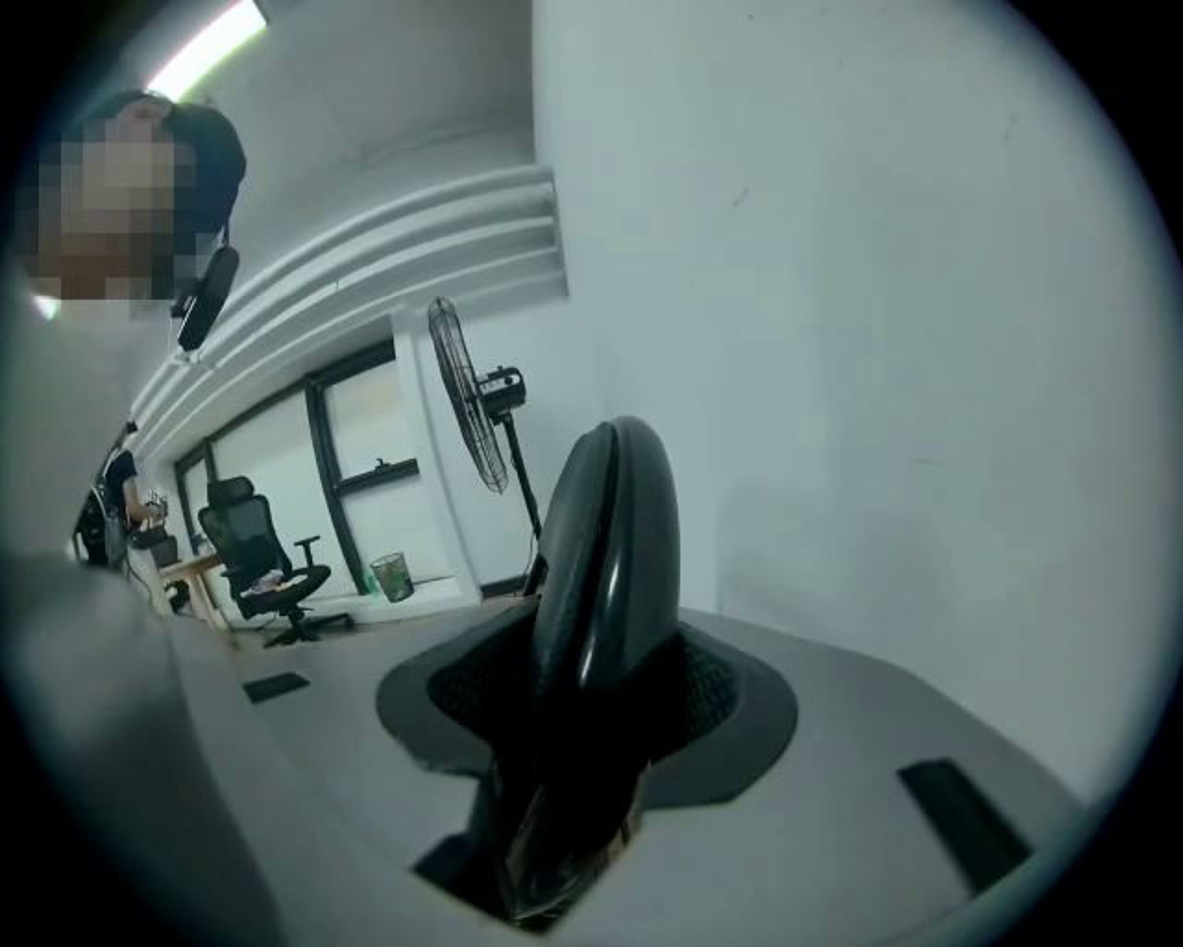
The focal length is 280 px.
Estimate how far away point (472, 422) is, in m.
1.013
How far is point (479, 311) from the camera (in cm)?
138.0
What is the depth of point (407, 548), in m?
1.660
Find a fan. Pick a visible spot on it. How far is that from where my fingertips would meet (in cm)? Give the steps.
Where the fingertips would meet: at (575, 601), depth ≈ 10.7 cm
Fan: at (483, 402), depth ≈ 99.6 cm
Forward = object depth - fingertip depth = 99.6 - 10.7 = 88.9 cm
Right of the fingertips ≈ -40.1 cm
Down from the fingertips ≈ -30.4 cm
Total distance = sqrt(forward^2 + right^2 + down^2) = sqrt(88.9^2 + (-40.1)^2 + (-30.4)^2) = 102.2 cm
